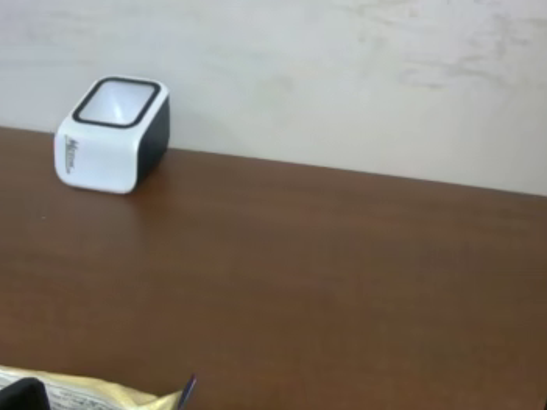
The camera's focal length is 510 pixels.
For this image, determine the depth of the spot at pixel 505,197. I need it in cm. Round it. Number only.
61
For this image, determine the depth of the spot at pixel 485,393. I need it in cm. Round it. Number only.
33
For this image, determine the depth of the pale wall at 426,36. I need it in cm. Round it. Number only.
56
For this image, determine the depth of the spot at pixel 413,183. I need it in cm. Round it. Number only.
62
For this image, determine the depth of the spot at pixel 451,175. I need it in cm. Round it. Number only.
62
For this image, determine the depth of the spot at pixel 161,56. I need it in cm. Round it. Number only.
61
